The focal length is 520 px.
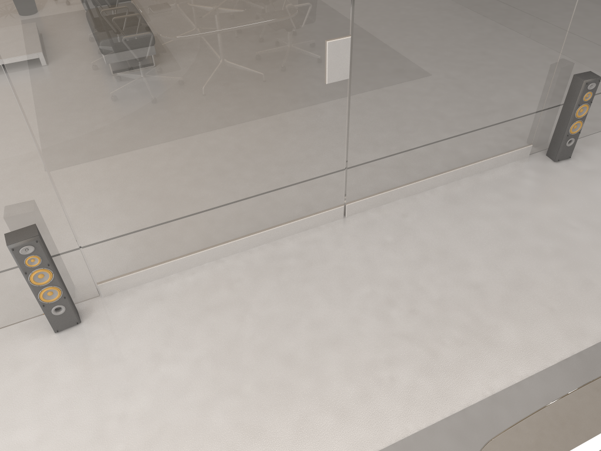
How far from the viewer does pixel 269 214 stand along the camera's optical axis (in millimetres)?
3423

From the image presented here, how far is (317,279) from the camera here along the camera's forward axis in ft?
10.9

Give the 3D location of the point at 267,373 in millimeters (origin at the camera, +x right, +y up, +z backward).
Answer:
(-179, -799, -2807)

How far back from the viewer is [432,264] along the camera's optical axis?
11.1 feet

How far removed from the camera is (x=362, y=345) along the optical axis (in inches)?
115

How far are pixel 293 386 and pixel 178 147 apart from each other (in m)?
1.42

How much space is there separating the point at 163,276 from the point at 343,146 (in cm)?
142

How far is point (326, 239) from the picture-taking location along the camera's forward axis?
11.7ft

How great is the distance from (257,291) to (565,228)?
2171mm

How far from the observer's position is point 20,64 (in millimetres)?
2259

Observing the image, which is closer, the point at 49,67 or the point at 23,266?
the point at 49,67

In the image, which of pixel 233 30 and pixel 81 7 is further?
pixel 233 30

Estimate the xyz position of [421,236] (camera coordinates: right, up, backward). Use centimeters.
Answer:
(83, -8, -358)

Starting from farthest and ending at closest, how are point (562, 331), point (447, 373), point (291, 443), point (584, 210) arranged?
1. point (584, 210)
2. point (562, 331)
3. point (447, 373)
4. point (291, 443)

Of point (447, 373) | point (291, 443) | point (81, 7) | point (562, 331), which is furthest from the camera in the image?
point (562, 331)

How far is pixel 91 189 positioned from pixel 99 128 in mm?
365

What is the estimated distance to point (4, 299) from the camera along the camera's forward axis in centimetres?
297

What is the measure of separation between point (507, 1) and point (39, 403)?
11.6 ft

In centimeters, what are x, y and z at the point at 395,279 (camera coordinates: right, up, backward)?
(60, -34, -329)

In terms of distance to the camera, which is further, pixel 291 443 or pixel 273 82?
pixel 273 82

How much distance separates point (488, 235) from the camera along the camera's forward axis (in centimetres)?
357

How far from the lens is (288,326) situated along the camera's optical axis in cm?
304

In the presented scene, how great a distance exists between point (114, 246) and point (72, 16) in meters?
1.32
